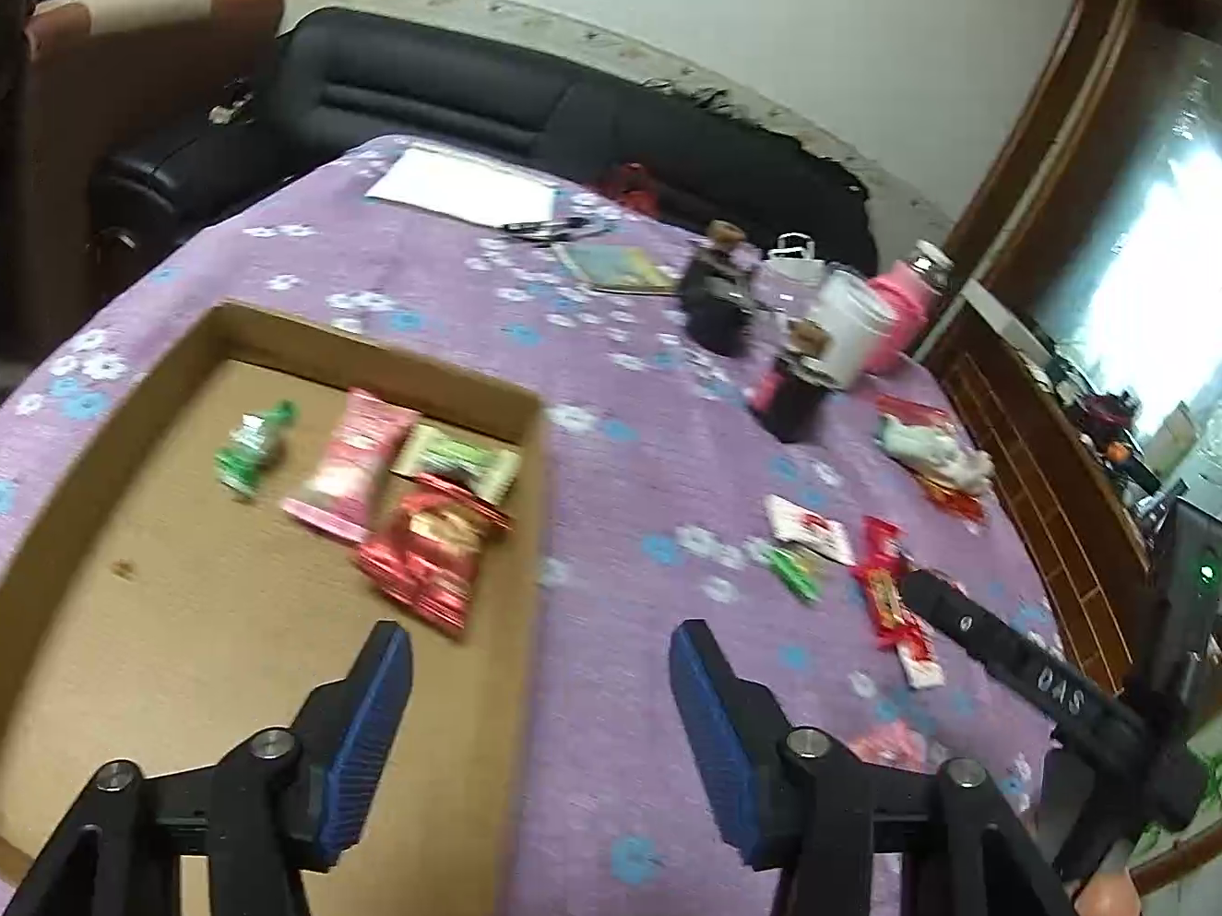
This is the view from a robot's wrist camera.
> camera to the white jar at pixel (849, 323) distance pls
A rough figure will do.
48 cm
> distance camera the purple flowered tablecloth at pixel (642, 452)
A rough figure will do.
36 cm
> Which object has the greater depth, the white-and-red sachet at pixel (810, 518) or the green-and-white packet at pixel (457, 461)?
The white-and-red sachet
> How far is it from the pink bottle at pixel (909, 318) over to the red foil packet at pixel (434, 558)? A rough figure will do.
61 cm
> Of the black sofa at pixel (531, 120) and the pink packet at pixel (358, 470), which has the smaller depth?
The pink packet
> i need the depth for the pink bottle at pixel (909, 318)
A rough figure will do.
54 cm
